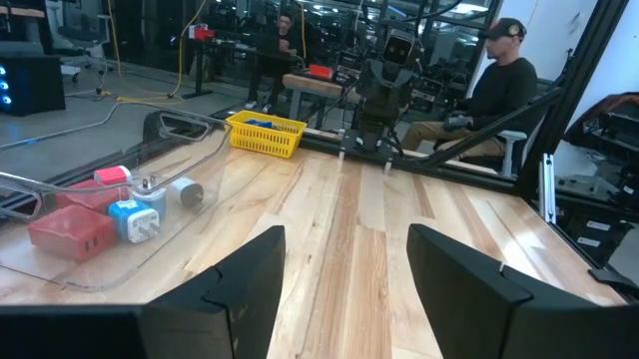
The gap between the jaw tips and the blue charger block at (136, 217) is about thirty centimetres.
